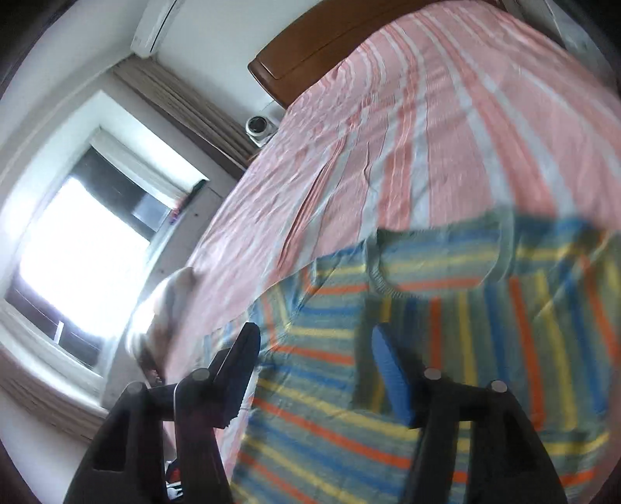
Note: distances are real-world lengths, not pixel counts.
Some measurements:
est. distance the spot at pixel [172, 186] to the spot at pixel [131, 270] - 110.5 cm.
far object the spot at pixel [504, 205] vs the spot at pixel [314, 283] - The spot at pixel [314, 283].
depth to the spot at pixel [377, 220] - 30.3 cm.
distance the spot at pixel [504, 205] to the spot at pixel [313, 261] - 26.4 cm.
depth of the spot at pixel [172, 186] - 230.0 cm.
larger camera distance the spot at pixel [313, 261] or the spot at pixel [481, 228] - The spot at pixel [313, 261].
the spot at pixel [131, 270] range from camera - 224.3 cm.
